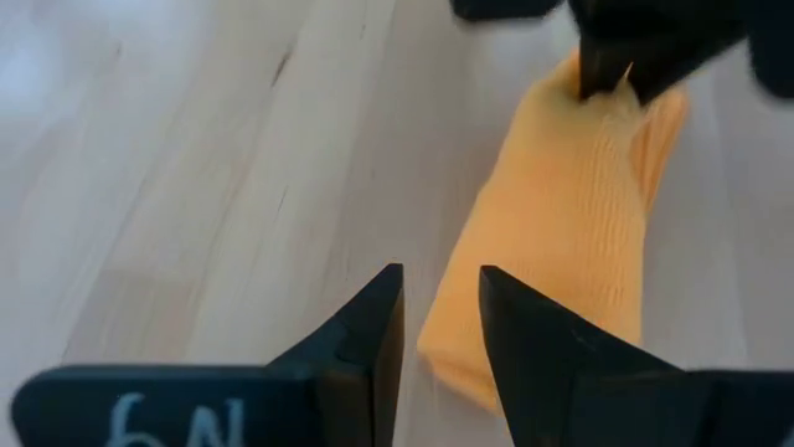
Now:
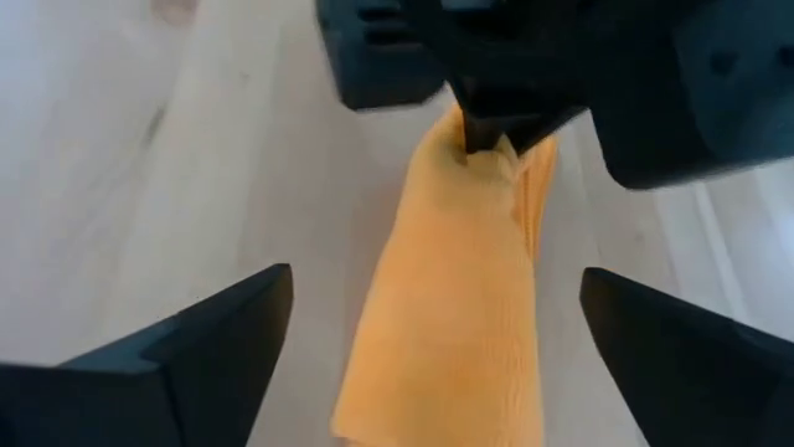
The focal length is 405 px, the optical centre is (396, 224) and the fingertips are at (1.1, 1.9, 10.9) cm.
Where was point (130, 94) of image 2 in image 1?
[262, 43]
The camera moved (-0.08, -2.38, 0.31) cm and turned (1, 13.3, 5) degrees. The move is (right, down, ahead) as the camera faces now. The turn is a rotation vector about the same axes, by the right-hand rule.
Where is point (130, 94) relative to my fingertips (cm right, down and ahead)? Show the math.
Match in image 1: (262, 43)
Lens distortion: small
Without the rotation = (262, 43) rotated by (-1, -13.3, -5) degrees = (131, 49)
Disparity in y = 49 - 94 = -45 px
Pixels from centre = 49 - 224 = -175 px
Depth = (focal length * move down - pixels from centre * move ahead) / disparity = (405 * (-2.38) - (-175) * 0.31) / (-45) = (-963.9 - (-54.25)) / (-45) = -909.65 / (-45) = 20.2 cm
Right of the camera = (x - centre x) * depth / focal length = (130 - 396) * 20.2 / 405 = -13.3 cm
Down from the camera = (y - centre y) * depth / focal length = (94 - 224) * 20.2 / 405 = -6.5 cm
Offset = (right, down, depth) - fingertips = (-13.3, -6.5, 20.2) - (1.1, 1.9, 10.9) = (-14.4, -8.4, 9.3) cm
If I closed now, would that point be between the fingertips? no
